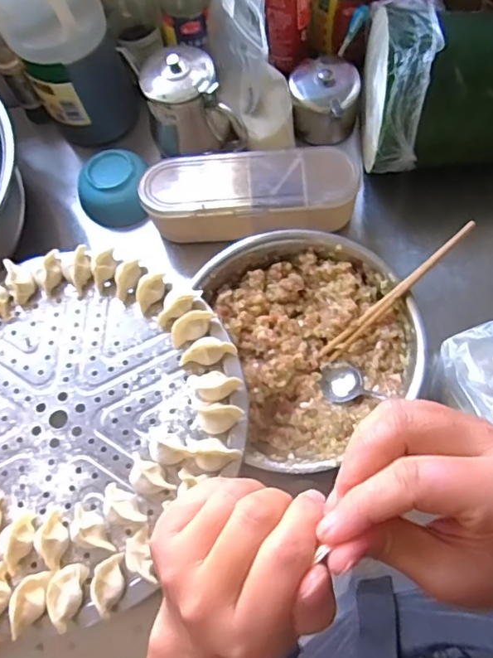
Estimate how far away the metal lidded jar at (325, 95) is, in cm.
72.9
